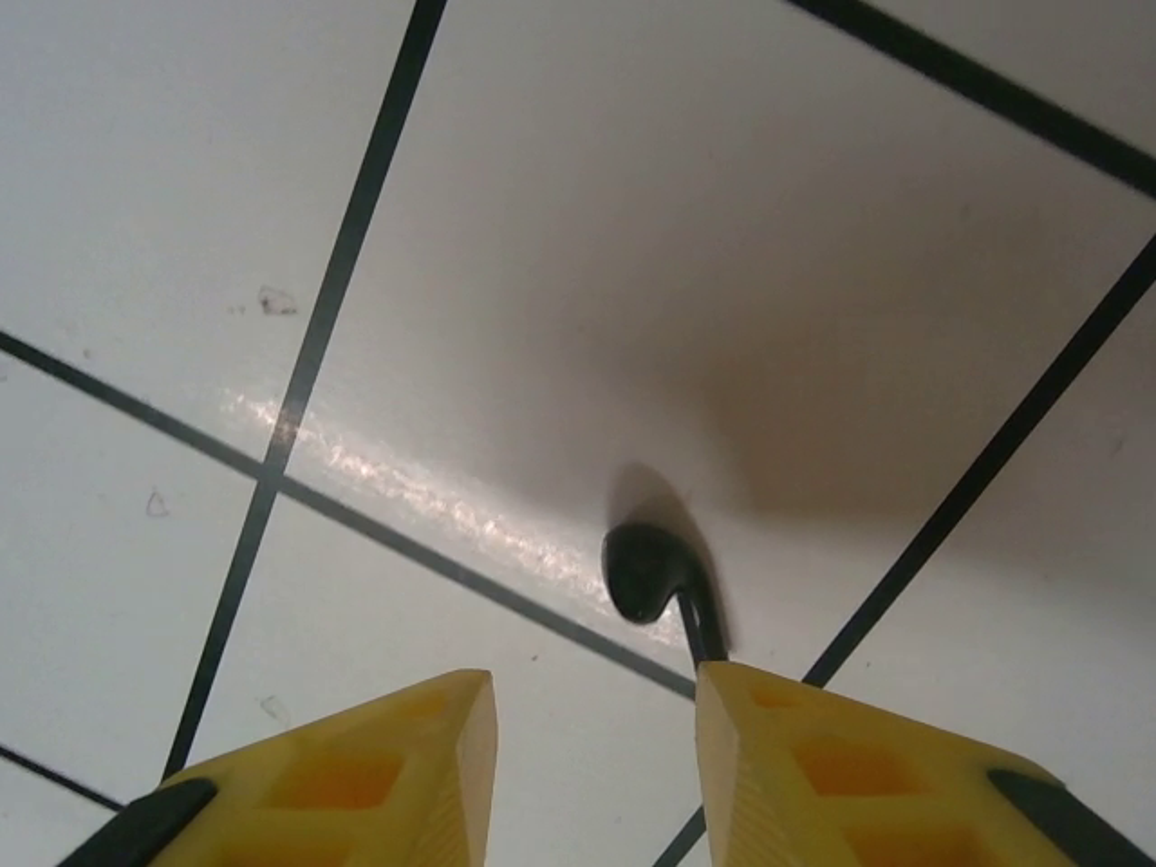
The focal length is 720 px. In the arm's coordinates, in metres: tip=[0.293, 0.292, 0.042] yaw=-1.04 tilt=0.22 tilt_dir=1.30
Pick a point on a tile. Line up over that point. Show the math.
Tile: at (344, 624)
Going straight down, the gripper lands at: (614, 605)
Error right in the image ≈ -0.051 m
Error up in the image ≈ -0.010 m
Image right, in the arm's axes = (cos(yaw), sin(yaw)) = (cos(-1.04), sin(-1.04)) = (0.506, -0.862)
Image up, in the arm's axes = (-sin(yaw), cos(yaw)) = (0.862, 0.506)
Move = error right × image right + error up × image up = -0.051 × (0.506, -0.862) + (-0.010) × (0.862, 0.506) = (-0.034, 0.039) m
Target = tip + move = (0.293, 0.292) + (-0.034, 0.039) = (0.259, 0.331) m
Length of the move = √((-0.034)² + 0.039²) = 0.052 m
Lined up to begin with (within 0.02 m)? 0.052 ≥ 0.02, so no
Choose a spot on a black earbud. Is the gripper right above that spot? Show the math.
Black earbud: at (652, 568)
Going straight down, the gripper lands at: (614, 605)
Error right in the image ≈ 0.006 m
Error up in the image ≈ 0.008 m
Image right, in the arm's axes = (cos(yaw), sin(yaw)) = (cos(-1.04), sin(-1.04)) = (0.506, -0.862)
Image up, in the arm's axes = (-sin(yaw), cos(yaw)) = (0.862, 0.506)
Move = error right × image right + error up × image up = 0.006 × (0.506, -0.862) + 0.008 × (0.862, 0.506) = (0.010, -0.001) m
Target = tip + move = (0.293, 0.292) + (0.010, -0.001) = (0.303, 0.291) m
Length of the move = √(0.010² + (-0.001)²) = 0.010 m
Lined up (within 0.02 m)? 0.010 < 0.02, so yes
